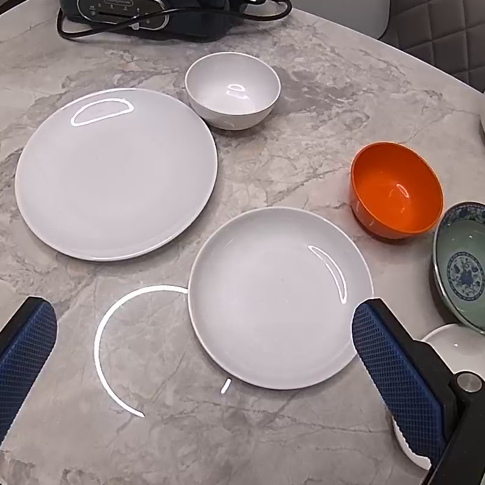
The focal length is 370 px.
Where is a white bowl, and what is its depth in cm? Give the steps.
Pixel: (233, 89)
Endpoints: (186, 91), (280, 91)
Span in pixels = 280 - 186 = 94 px
Physical span: about 11.0 cm
Depth = focal length * physical span / span in pixels = 370 * 11.0 / 94 = 43.3 cm
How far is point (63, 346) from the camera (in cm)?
31.0
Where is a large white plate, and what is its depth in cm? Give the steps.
Pixel: (115, 174)
Endpoints: (18, 207), (213, 142)
Span in pixels = sqrt((213 - 18)^2 + (207 - 142)^2) = 206 px
Physical span: about 22.4 cm
Depth = focal length * physical span / span in pixels = 370 * 22.4 / 206 = 40.2 cm
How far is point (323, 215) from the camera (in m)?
0.385
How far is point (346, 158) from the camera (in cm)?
42.6
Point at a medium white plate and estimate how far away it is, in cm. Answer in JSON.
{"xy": [277, 283], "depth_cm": 34.7}
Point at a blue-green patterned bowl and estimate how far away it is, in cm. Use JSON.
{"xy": [482, 272], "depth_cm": 33.8}
